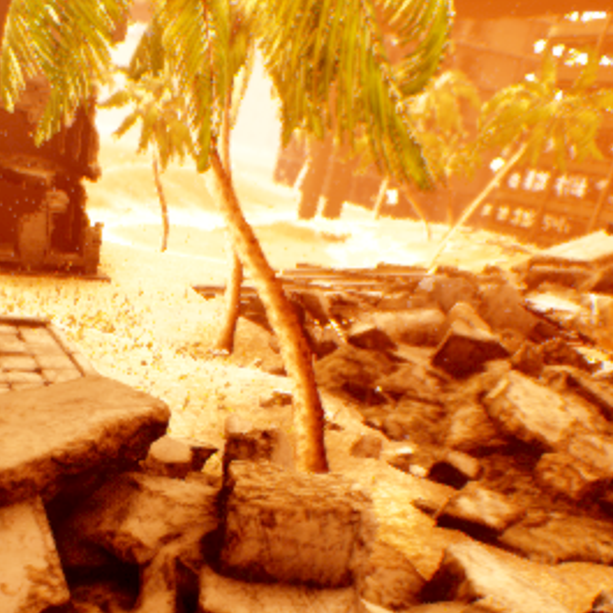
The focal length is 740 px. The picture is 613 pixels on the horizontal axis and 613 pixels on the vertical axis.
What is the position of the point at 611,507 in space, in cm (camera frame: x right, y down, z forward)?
(496, 348, 1346)

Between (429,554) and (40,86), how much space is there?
1989cm

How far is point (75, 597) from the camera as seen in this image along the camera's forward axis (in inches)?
231

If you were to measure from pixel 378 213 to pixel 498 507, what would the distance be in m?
64.7

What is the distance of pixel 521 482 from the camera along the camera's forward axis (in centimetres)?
1391

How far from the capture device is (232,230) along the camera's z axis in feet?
41.3

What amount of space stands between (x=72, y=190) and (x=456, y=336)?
17.8m

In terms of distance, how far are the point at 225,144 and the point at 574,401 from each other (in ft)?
36.0

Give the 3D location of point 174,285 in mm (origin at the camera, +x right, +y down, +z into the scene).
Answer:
(-5243, -760, 29253)

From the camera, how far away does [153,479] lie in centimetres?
721

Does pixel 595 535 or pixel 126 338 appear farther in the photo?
pixel 126 338

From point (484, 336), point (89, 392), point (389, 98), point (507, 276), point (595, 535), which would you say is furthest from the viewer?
point (507, 276)

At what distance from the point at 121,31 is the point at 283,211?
50439 millimetres

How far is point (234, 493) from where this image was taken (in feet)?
20.1

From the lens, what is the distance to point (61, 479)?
6.69 m

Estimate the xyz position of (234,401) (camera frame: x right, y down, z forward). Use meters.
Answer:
(-1.56, 2.04, 15.78)

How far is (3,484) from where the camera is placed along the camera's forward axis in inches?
247

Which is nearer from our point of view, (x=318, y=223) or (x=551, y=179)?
(x=551, y=179)

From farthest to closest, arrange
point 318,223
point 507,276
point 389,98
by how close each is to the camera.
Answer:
point 318,223 → point 507,276 → point 389,98

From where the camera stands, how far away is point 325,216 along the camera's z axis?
74.5 m

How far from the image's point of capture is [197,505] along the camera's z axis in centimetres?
664

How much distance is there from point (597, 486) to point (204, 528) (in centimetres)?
932

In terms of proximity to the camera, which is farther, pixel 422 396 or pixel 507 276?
pixel 507 276
